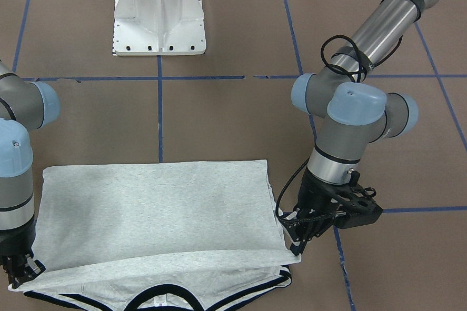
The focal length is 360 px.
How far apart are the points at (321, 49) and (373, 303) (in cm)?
70.8
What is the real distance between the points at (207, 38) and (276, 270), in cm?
67.7
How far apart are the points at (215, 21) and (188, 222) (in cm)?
63.1
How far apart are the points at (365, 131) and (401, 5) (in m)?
0.350
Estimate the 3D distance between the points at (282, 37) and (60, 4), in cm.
67.3
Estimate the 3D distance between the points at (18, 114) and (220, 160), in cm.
48.3
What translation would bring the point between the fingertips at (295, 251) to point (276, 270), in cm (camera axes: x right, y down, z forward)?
-2.8, 4.9, 4.1
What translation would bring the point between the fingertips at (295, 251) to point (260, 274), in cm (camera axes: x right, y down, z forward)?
-5.6, 6.4, 6.6
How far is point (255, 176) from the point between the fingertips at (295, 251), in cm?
22.3
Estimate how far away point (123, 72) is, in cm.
100.7
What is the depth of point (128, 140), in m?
0.917
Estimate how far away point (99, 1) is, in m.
1.117
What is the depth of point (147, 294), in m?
0.756
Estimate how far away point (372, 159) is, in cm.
92.3
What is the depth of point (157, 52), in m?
1.023
